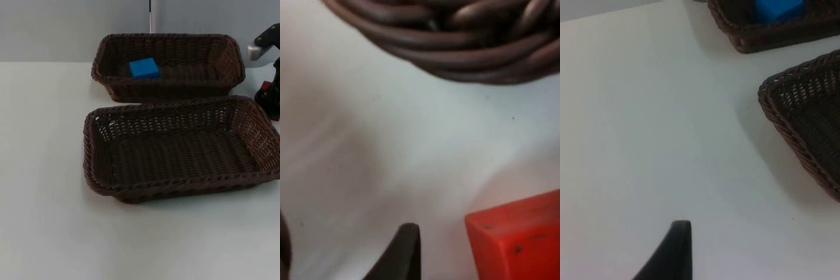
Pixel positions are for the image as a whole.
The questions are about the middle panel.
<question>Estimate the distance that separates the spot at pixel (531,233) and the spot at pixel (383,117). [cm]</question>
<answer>Around 6.9 cm</answer>
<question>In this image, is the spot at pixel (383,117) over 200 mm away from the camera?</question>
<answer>No</answer>
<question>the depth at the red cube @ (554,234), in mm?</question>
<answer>Around 81 mm</answer>
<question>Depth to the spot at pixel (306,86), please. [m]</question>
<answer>Around 0.129 m</answer>
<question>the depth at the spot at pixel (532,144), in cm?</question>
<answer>Around 13.0 cm</answer>
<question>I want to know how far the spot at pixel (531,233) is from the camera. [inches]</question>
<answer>Around 3.2 in</answer>
